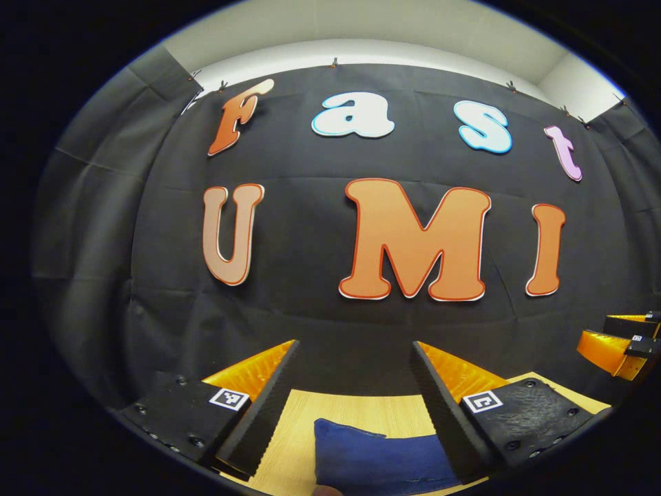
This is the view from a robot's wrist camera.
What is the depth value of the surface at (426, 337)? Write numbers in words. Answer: forty-seven centimetres
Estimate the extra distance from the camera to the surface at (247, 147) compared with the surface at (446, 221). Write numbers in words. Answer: ten centimetres
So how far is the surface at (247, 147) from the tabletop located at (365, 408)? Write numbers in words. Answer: ninety-six centimetres
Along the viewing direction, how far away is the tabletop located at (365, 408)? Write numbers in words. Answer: forty-nine centimetres
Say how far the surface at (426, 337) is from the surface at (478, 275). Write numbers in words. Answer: twenty-two centimetres
